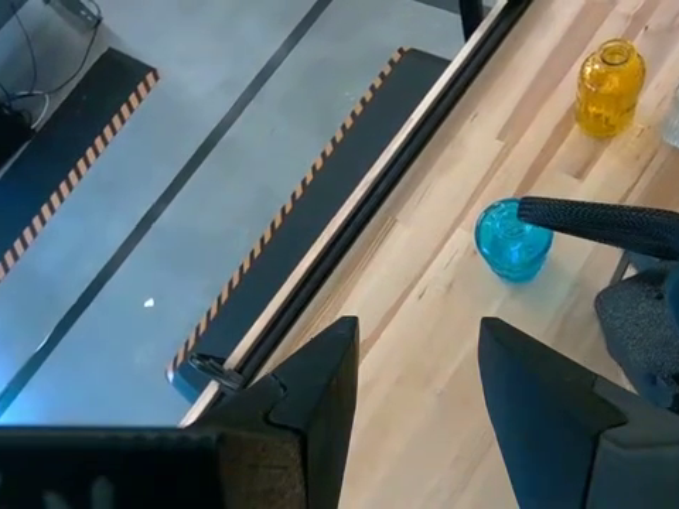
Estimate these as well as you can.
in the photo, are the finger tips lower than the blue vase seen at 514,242 Yes
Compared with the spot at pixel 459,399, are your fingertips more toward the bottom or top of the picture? Top
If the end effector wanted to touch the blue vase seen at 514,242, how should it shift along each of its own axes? Right by 0.105 m, down by 0.070 m and forward by 0.291 m
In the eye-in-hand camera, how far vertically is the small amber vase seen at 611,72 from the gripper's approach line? Up by 0.074 m
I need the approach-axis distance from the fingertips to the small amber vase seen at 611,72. Around 0.376 m
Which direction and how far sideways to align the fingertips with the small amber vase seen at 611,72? Right by 0.208 m
